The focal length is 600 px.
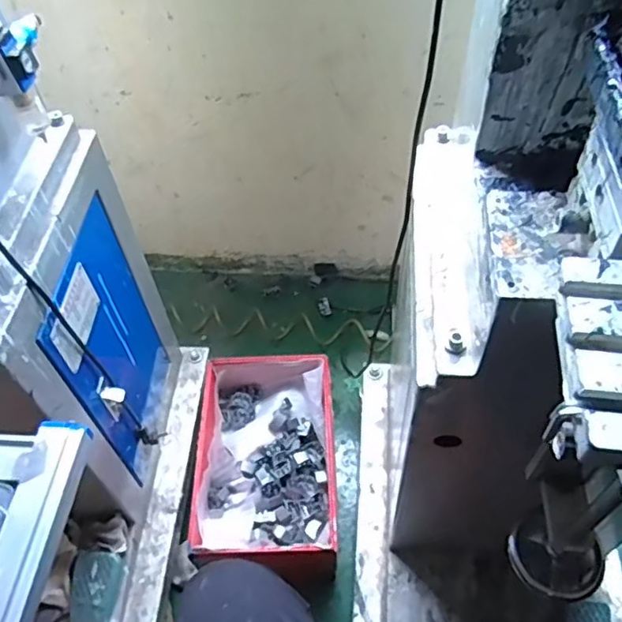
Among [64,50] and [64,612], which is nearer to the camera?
[64,612]

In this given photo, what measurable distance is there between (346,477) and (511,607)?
37.8 cm

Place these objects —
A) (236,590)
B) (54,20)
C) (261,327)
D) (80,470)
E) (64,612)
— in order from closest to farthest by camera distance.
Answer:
1. (80,470)
2. (236,590)
3. (64,612)
4. (54,20)
5. (261,327)

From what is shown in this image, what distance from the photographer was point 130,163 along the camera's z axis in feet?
4.089

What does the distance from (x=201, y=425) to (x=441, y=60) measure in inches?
30.31

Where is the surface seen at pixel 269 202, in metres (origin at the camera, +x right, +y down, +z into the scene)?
(-0.092, -0.241, 1.321)

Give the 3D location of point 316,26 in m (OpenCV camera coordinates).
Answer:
(0.010, -0.468, 0.980)

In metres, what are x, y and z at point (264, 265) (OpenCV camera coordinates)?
(-0.116, -0.114, 1.496)

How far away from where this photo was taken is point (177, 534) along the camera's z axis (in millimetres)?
1045

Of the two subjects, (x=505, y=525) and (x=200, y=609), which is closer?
(x=200, y=609)

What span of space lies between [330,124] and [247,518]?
73.5 centimetres

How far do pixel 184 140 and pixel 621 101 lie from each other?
37.72 inches

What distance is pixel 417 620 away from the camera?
0.915 metres

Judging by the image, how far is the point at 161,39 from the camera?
1025mm

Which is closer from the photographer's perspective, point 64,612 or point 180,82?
point 64,612

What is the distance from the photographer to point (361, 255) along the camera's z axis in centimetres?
144.8

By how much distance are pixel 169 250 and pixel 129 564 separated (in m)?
0.763

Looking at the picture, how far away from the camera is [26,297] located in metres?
0.647

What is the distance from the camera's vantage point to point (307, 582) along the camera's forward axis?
1070 mm

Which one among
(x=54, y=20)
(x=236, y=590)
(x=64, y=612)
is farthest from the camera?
(x=54, y=20)

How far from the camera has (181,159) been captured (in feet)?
4.042

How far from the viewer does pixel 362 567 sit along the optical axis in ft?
3.244

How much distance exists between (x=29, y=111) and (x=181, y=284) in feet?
2.761
